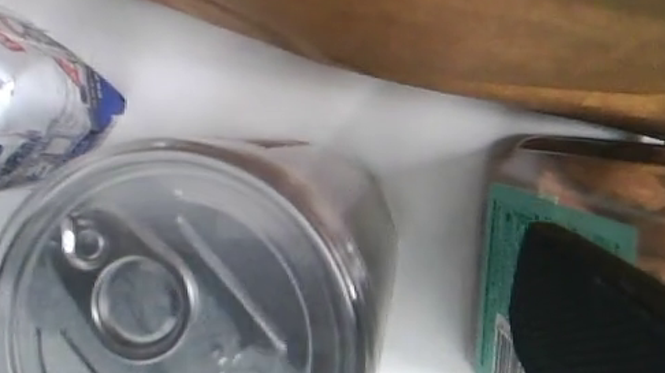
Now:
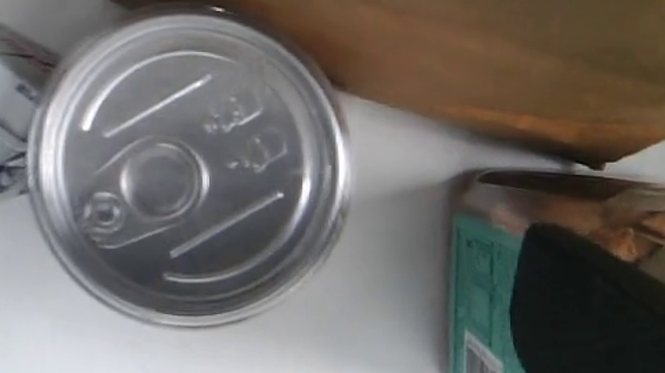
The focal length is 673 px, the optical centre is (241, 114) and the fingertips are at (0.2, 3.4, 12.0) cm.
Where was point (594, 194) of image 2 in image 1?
[663, 163]
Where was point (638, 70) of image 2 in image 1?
out of view
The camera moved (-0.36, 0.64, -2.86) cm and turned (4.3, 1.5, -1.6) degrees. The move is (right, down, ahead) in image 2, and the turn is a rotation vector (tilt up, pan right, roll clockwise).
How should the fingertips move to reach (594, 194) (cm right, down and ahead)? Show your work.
In image 1: (663, 163)
Lens distortion: small
With the camera's turn undone = (663, 163) rotated by (-4.3, -1.5, 1.6) degrees = (640, 224)
Parallax in x = 640 − 594 = 46 px
Pixels from centre = 640 − 241 = 399 px
Depth = (focal length × move right − pixels from centre × move ahead) ÷ parallax = (673 × (-0.36) − 399 × (-2.86)) ÷ 46 = (-242.28 − (-1141.14)) ÷ 46 = 898.86 ÷ 46 = 19.5 cm
Right of the camera = (x − centre x) × depth ÷ focal length = (594 − 241) × 19.5 ÷ 673 = 10.2 cm
Down from the camera = (y − centre y) × depth ÷ focal length = (194 − 114) × 19.5 ÷ 673 = 2.3 cm
From the fingertips = (right, down, depth) − fingertips = (10.2, 2.3, 19.5) − (0.2, 3.4, 12.0) = (10.0, -1.1, 7.5) cm
Between the fingers? no
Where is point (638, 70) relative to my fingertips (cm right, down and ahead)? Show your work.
In image 1: out of view, so can't triangulate
Depth by eye ≈ 12.6 cm
Right of the camera = (x − centre x) × depth ÷ focal length = (638 − 241) × 12.6 ÷ 673 = 7.4 cm
Down from the camera = (y − centre y) × depth ÷ focal length = (70 − 114) × 12.6 ÷ 673 = -0.8 cm
From the fingertips = (right, down, depth) − fingertips = (7.4, -0.8, 12.6) − (0.2, 3.4, 12.0) = (7.2, -4.2, 0.6) cm
Between the fingers? no
